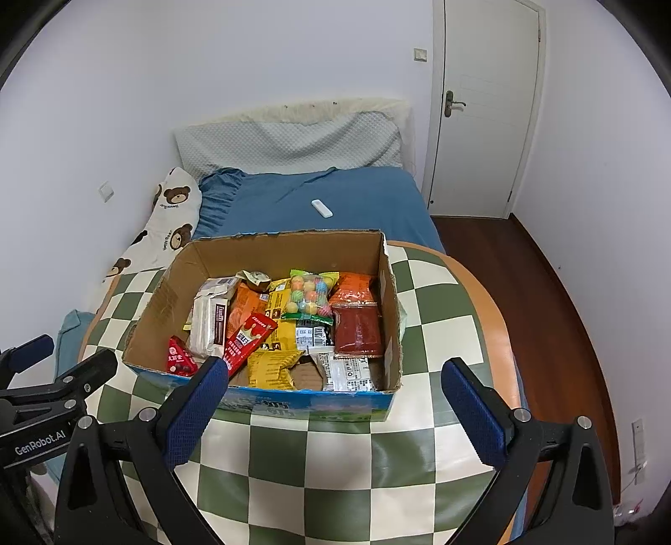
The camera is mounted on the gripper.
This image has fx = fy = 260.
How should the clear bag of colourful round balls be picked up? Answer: Grip it gently by the top edge of the bag so the contents aren't crushed and the plastic doesn't tear.
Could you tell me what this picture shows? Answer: An open cardboard box of colourful packaged snacks sits on a table in front of a bed, with robot gripper parts at the lower edges and a white door in the background.
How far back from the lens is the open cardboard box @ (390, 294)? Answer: 31.5 cm
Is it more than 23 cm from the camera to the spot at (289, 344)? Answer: yes
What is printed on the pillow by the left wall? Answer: It has brown teddy bear faces printed on a pale background.
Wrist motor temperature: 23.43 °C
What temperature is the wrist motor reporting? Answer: 23.43 °C
